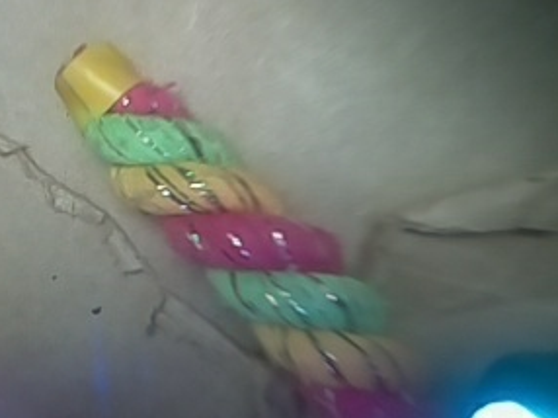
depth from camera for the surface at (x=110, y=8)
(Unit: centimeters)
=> roughly 10.3 centimetres
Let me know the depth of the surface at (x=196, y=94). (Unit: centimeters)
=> roughly 10.3 centimetres
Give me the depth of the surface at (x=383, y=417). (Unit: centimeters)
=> roughly 8.8 centimetres
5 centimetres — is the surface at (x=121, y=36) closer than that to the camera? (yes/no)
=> no
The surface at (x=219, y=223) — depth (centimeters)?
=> roughly 9.2 centimetres
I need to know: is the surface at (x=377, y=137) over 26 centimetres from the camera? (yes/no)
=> no
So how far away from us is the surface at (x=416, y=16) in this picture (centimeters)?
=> roughly 10.7 centimetres
